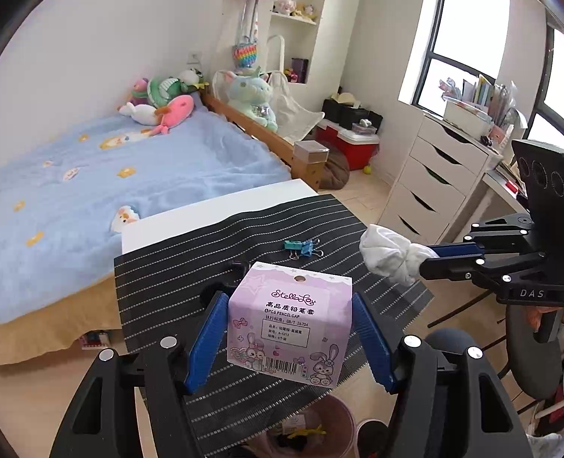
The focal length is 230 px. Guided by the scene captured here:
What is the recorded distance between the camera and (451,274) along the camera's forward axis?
0.134 m

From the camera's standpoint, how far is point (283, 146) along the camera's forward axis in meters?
0.611

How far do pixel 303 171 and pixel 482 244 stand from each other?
0.445 m

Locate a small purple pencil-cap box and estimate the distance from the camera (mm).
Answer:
(291, 331), 106 mm

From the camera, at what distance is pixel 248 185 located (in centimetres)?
51.5

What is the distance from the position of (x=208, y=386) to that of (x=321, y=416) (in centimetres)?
49.3

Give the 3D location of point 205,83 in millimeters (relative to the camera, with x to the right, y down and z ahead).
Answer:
(-451, -855, 1101)

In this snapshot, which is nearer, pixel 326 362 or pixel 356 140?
pixel 326 362

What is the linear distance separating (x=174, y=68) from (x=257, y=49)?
19.89 inches

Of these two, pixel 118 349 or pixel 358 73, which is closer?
pixel 118 349

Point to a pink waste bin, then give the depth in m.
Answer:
(309,432), 0.444 m

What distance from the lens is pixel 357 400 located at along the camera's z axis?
1.849 ft

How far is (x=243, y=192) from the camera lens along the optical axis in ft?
1.499

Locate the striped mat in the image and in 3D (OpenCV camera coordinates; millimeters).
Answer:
(250, 232), at (-50, 6, 362)

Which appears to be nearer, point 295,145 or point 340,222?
point 340,222

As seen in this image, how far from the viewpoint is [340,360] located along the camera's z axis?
3.91 inches

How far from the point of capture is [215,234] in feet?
1.178

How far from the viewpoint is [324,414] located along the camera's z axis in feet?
1.509

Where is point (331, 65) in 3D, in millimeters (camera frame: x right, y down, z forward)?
(352, -1220, 1362)

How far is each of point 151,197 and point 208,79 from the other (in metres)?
1.015
